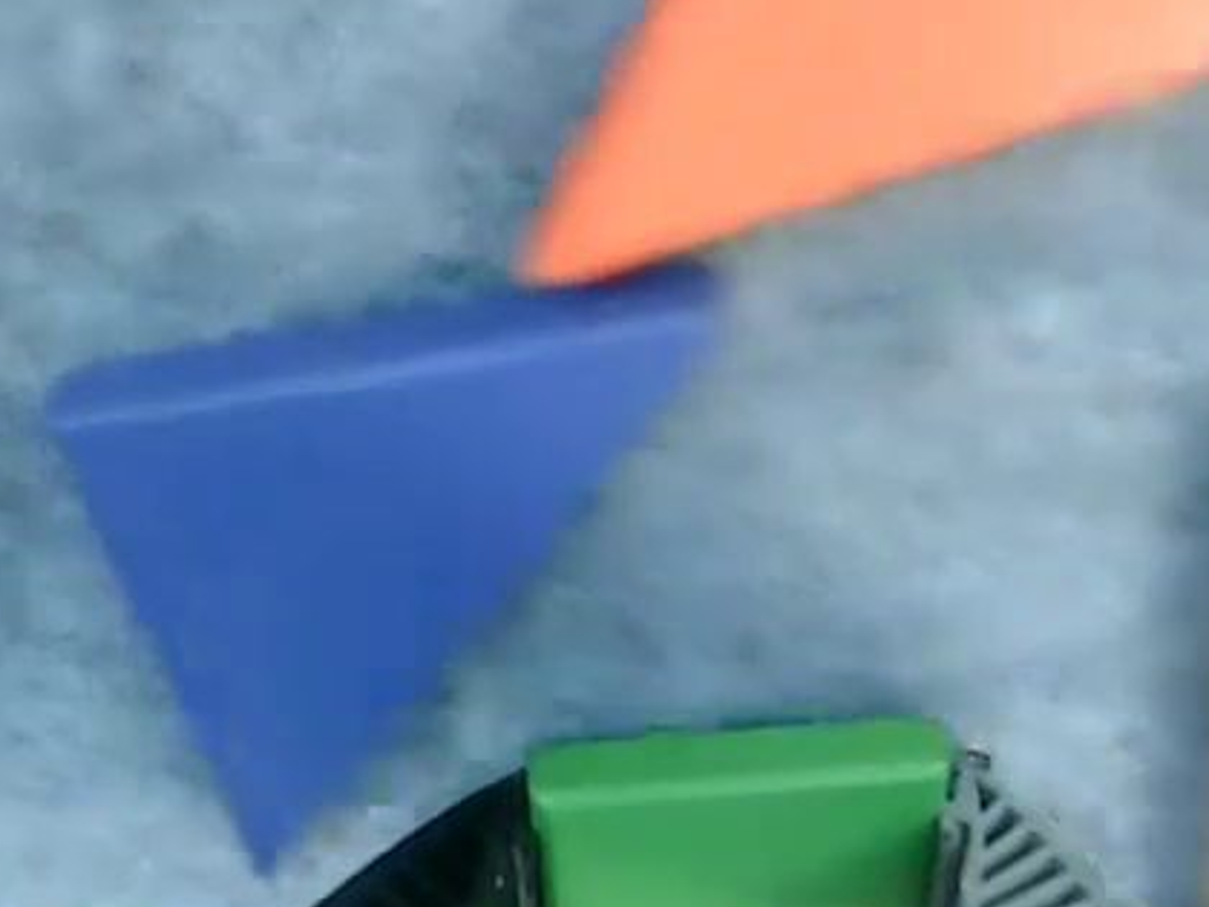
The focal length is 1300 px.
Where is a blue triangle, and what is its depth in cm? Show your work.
Location: (320, 499)
Endpoints: (147, 632), (684, 373)
Apparent span = √((684 − 147)² + (632 − 373)²) = 596 px
True span ≈ 4.5 cm
Distance from the camera = focal length × true span / apparent span = 1300 × 4.5 / 596 = 9.8 cm
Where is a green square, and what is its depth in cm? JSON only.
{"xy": [738, 873], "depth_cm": 11.6}
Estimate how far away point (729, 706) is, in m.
0.12
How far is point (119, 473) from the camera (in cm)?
9.0
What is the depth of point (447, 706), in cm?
11.7
